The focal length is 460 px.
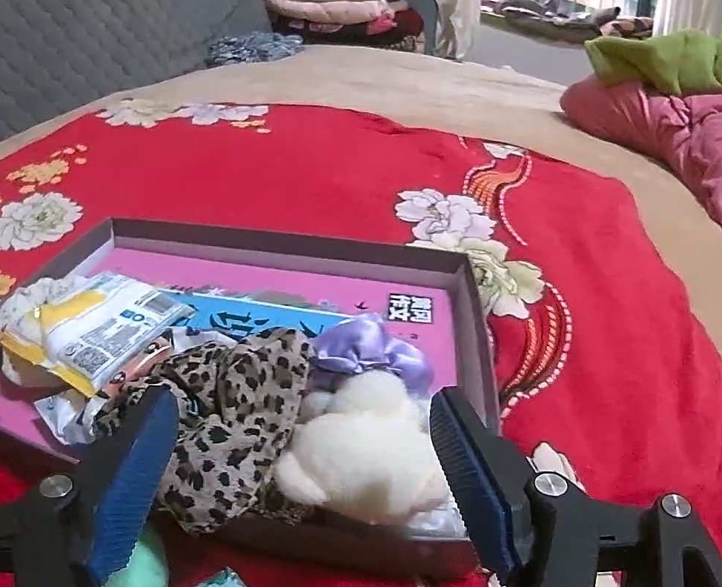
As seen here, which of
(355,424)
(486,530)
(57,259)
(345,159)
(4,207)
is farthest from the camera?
(345,159)

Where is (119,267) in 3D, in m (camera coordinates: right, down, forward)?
(-0.194, -0.019, 0.332)

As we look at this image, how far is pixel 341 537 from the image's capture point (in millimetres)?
152

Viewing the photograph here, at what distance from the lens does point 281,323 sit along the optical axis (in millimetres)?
297

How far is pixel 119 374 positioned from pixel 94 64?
2.977 ft

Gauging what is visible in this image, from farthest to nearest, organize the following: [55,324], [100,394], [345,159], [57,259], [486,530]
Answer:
[345,159], [57,259], [55,324], [100,394], [486,530]

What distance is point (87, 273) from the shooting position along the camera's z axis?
1.046ft

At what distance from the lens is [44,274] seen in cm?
27.4

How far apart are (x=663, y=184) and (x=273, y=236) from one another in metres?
0.72

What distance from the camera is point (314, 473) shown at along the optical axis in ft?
0.47

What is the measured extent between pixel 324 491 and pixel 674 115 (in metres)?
0.97

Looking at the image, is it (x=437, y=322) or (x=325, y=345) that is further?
(x=437, y=322)

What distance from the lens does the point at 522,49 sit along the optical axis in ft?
7.86

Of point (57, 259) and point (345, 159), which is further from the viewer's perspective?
point (345, 159)

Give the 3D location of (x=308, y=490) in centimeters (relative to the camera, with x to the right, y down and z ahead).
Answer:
(-1.6, 6.4, 13.9)

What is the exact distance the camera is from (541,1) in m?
2.76

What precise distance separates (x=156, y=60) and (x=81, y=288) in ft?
3.26

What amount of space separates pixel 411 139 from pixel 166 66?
820 mm

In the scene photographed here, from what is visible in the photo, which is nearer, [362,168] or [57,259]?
[57,259]

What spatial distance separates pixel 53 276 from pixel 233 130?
37.4cm

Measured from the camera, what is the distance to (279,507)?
152 millimetres

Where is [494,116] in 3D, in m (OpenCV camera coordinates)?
(0.286, -0.361, 0.874)

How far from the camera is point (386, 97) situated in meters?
0.90
